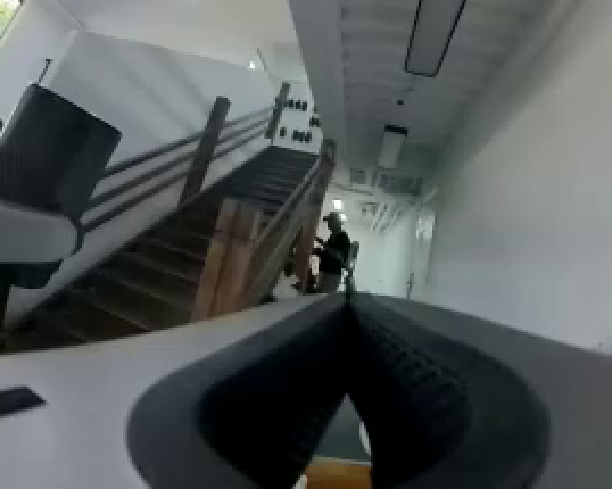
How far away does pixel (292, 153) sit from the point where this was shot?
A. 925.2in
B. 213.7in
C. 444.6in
B
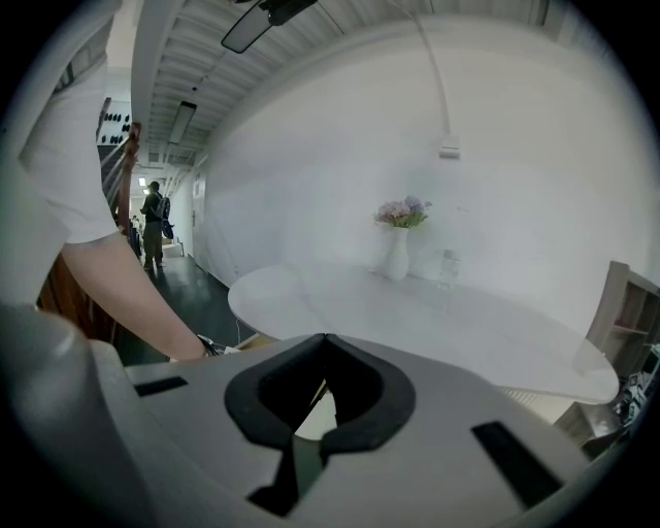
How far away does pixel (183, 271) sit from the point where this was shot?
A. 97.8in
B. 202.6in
A
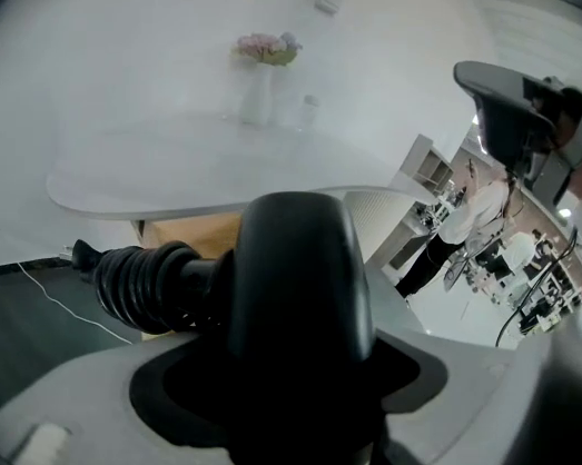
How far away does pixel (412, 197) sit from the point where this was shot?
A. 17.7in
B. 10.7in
A
